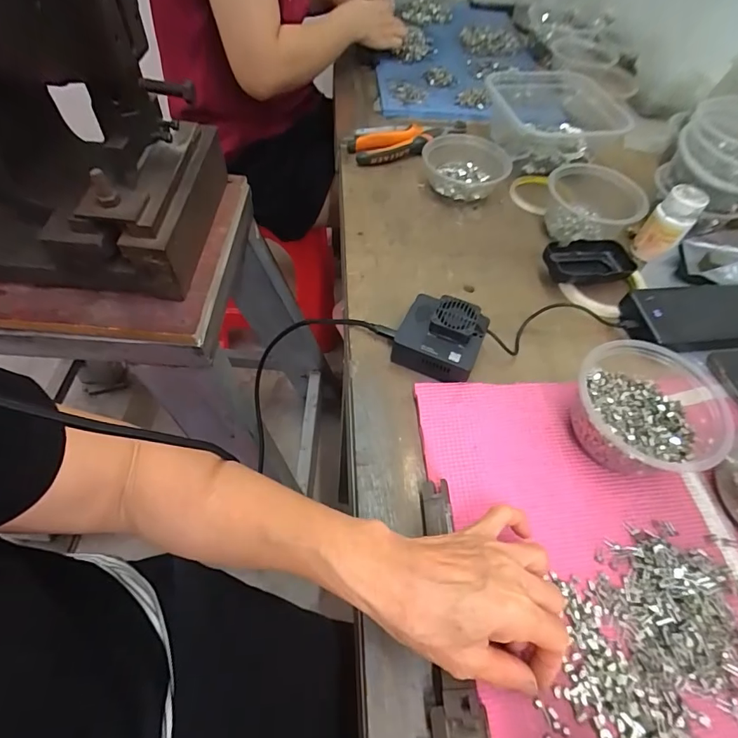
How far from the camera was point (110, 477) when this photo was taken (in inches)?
11.20

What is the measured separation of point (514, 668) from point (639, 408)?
0.243 meters

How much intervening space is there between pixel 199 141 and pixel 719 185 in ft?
2.016

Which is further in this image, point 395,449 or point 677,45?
point 677,45

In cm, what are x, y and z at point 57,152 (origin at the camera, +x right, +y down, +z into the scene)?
(-36.6, -25.4, 51.6)

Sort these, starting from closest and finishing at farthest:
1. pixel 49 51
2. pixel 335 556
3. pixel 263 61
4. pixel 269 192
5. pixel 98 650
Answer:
pixel 335 556
pixel 98 650
pixel 49 51
pixel 263 61
pixel 269 192

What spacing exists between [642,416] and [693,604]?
146 millimetres

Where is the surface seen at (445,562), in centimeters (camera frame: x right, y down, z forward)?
(4.6, 11.6, 26.5)

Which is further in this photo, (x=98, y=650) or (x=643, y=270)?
(x=643, y=270)

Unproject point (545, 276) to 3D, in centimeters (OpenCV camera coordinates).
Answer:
(20.8, -10.9, 51.8)

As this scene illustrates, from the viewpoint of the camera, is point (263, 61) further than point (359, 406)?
Yes

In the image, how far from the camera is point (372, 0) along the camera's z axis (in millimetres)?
703

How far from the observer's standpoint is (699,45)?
2.346 ft

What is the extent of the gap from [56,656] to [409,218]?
1.698ft

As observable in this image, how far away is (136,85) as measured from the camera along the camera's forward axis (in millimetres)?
415

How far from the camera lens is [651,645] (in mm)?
298

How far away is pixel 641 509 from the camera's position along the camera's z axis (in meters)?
0.357

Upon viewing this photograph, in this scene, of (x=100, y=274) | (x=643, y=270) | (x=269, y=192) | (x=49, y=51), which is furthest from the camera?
(x=269, y=192)

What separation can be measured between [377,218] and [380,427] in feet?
0.928

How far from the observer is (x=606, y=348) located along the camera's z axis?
374 mm

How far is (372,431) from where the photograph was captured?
391 mm

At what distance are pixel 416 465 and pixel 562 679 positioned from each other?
6.81 inches

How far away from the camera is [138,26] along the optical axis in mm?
400
